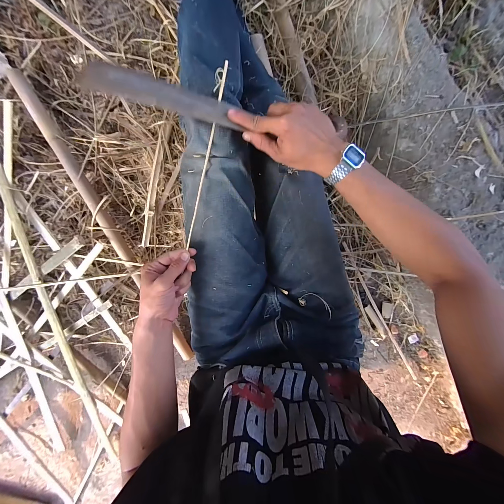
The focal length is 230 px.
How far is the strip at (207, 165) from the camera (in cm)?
36.8
